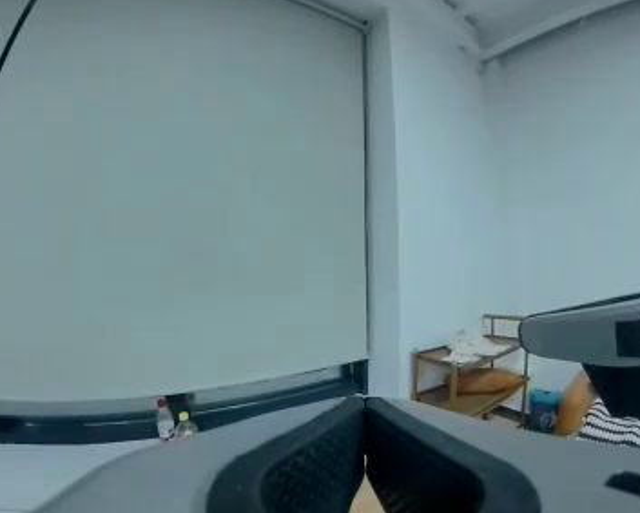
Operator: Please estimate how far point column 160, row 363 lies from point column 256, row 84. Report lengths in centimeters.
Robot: 124.3 cm
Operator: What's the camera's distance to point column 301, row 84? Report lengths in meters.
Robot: 1.264 m
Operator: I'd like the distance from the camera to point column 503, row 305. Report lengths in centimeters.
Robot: 163.6 cm
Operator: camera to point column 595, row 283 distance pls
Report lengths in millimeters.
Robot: 1146 mm
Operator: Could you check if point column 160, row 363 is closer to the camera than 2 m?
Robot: Yep
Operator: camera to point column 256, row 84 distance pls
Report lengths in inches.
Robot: 45.7 in
